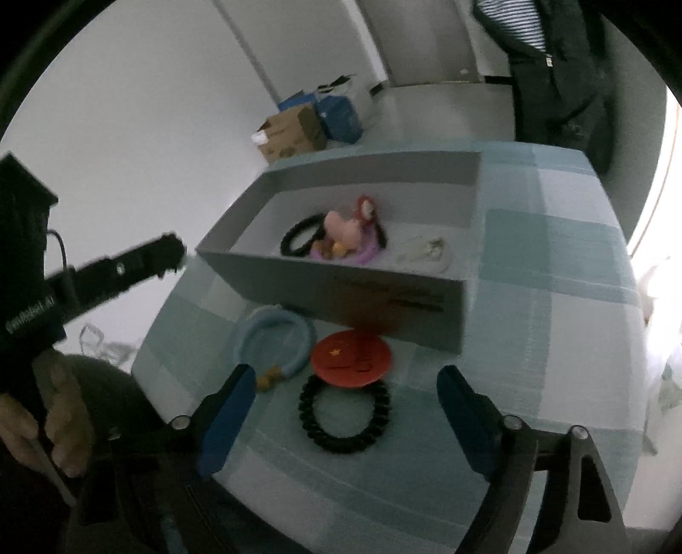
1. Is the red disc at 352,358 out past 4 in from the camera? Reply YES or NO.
YES.
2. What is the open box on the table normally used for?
Holding or storing small items.
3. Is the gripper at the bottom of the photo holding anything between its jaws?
No, its jaws are open and not gripping anything.
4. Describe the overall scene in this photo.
A table with a checked cloth holds an open grey box with small items inside, and a few ring-shaped items and a red disc lie in front of it. Open gripper jaws reach in from the bottom, and a hand holds another black device at the left. Behind the table are some boxes on the floor and dark clothing hanging up.
